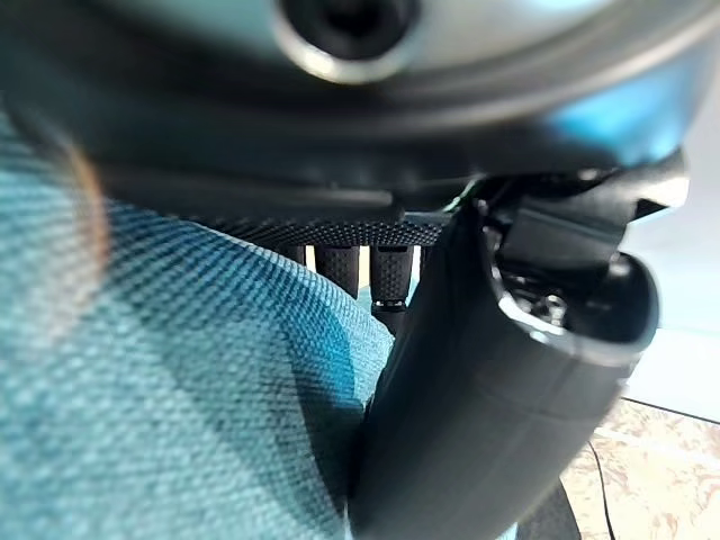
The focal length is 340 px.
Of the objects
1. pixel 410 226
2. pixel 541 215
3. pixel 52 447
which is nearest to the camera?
pixel 52 447

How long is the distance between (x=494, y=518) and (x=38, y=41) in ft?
0.367

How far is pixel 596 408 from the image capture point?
6.0 cm

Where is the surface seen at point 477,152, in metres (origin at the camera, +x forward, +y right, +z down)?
(0.054, 0.016, -0.021)

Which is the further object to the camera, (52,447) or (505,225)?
(505,225)

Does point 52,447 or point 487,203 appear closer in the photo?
point 52,447

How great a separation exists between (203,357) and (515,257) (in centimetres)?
6.2

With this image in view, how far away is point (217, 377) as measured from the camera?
0.204 feet

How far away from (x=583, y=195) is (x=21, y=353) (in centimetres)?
9.1

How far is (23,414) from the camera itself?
42 millimetres

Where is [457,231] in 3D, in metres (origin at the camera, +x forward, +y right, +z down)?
(0.072, 0.017, -0.011)

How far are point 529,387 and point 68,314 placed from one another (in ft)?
0.240

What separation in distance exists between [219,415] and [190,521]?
1.6 cm

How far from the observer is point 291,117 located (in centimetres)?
4.9

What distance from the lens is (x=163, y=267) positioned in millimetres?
61

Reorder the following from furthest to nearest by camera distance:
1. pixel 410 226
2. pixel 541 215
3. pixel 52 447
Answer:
pixel 410 226 > pixel 541 215 > pixel 52 447

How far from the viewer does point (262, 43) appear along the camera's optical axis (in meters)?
0.043

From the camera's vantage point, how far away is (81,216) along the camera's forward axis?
0.054 meters

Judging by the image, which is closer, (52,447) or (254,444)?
(52,447)

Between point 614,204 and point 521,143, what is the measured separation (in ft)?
0.083

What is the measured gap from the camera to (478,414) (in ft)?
0.212

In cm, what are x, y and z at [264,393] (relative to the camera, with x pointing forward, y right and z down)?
(6.9, -2.3, 2.2)

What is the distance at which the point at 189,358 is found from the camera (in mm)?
59
